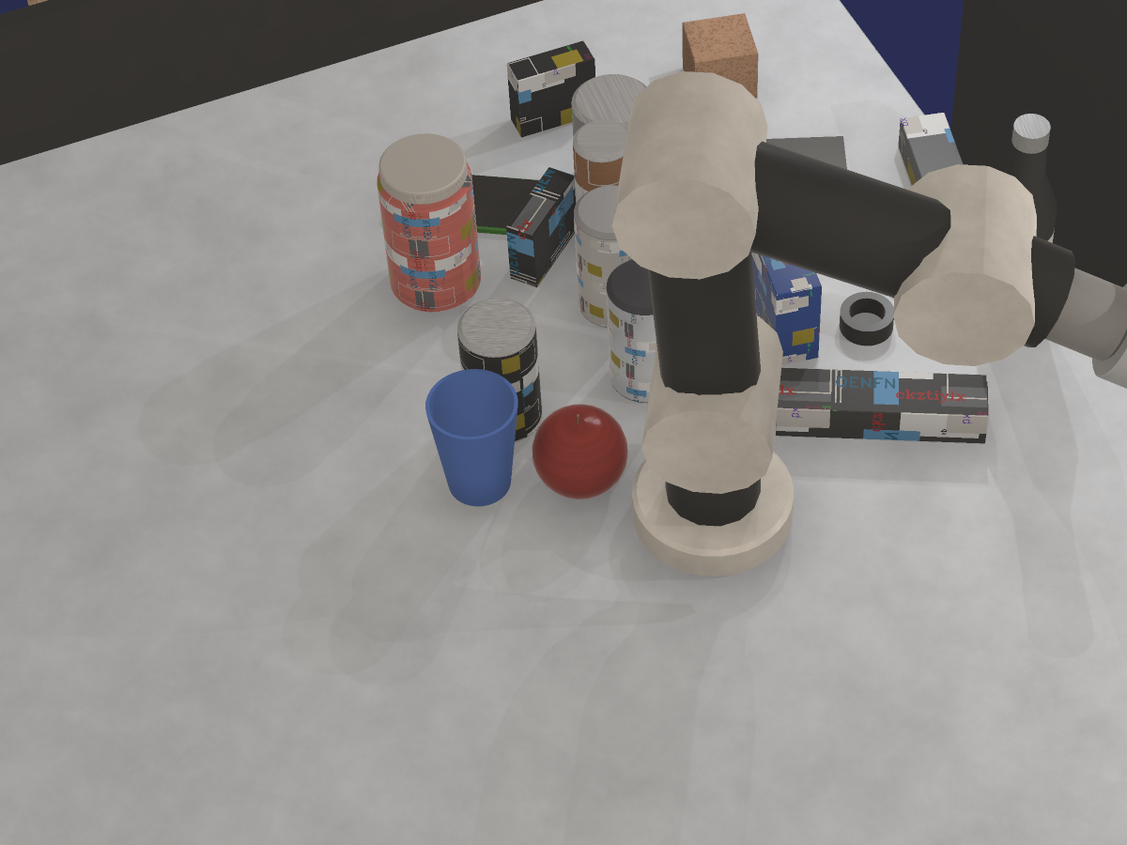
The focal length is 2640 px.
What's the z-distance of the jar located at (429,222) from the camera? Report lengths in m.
Roughly 2.29 meters.
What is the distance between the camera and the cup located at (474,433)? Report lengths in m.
I'd estimate 2.25 meters.
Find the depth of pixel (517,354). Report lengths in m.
Roughly 2.19 meters.
